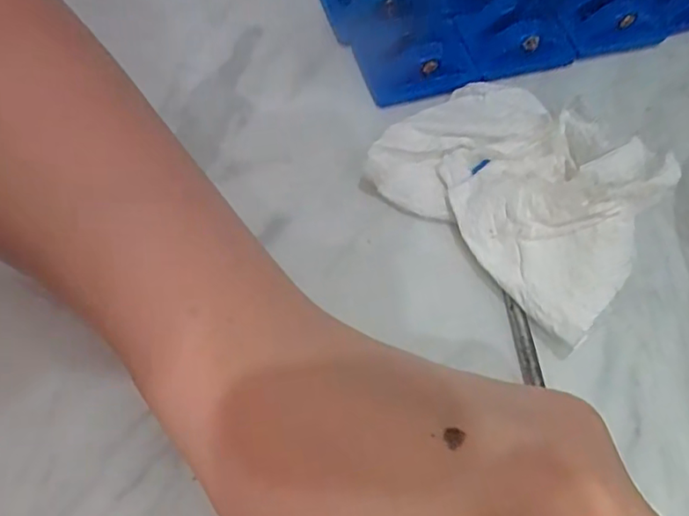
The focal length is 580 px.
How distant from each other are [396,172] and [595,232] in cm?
7.0

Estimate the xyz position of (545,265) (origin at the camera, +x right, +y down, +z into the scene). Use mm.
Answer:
(66, 3, 188)

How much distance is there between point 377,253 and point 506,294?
0.04 meters

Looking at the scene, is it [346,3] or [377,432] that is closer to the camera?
[377,432]

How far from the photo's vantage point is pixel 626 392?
0.601ft

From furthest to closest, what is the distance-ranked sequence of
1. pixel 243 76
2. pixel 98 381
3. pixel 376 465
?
pixel 243 76
pixel 98 381
pixel 376 465

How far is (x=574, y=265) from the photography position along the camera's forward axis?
0.19m

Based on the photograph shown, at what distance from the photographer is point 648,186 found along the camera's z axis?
0.18m

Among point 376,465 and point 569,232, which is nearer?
point 376,465

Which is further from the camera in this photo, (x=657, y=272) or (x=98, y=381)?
(x=657, y=272)

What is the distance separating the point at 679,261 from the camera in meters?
0.20

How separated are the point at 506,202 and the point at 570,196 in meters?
0.02

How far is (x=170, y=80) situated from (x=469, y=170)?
0.12 m

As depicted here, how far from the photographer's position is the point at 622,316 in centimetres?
19.3

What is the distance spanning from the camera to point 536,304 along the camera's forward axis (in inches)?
7.21

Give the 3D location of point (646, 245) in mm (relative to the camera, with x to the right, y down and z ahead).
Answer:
(108, -4, 204)

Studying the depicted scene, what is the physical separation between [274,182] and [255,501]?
12.1 cm

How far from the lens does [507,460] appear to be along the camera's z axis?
0.11m

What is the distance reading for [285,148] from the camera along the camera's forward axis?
215 mm

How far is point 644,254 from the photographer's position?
20.2 cm

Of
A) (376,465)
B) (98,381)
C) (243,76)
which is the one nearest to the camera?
(376,465)

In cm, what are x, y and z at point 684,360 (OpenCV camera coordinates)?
(11.3, 3.4, 19.0)
